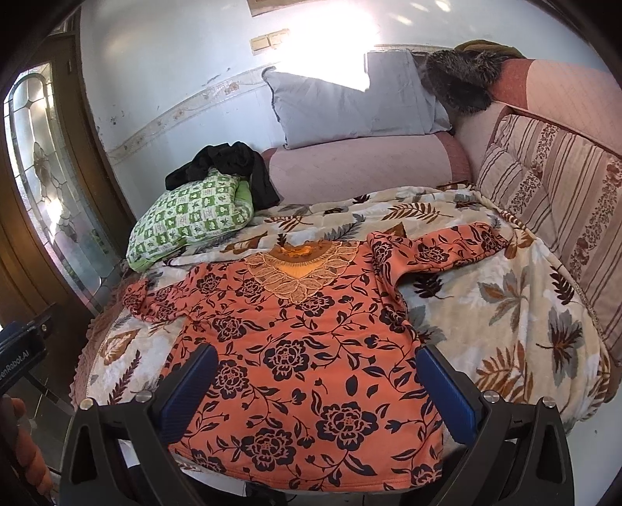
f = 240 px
Taking depth into account, the leaf-print blanket at (517, 311) and point (152, 134) are one hundred fifty-one centimetres apart.
From the camera, the grey pillow at (350, 105) is more distant than the leaf-print blanket at (517, 311) by thirty-seven centimetres.
From the camera's viewpoint, the farther of the pink bolster at (366, 167) and point (152, 134) is point (152, 134).
The distance from the camera to the green checked pillow at (191, 222) is sixty-six centimetres.
The segment joining the green checked pillow at (191, 222) and the pink bolster at (366, 167) has a length of fifty-eight centimetres.
Measured from the camera, point (434, 143) is sixty-six centimetres away.
Of point (437, 214) and point (224, 368), the one sitting further away is point (437, 214).
distance from the grey pillow at (350, 105) to point (253, 315) is roughly seventy-five centimetres
